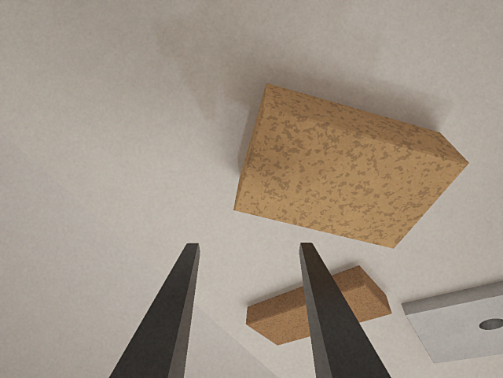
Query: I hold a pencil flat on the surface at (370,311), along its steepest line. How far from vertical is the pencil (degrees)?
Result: 90
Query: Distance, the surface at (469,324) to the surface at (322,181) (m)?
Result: 0.200
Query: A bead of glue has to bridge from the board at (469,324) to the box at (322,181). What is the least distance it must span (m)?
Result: 0.104
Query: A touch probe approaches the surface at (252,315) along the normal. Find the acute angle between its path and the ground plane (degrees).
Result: 0
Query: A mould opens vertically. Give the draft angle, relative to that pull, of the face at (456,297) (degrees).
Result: 0
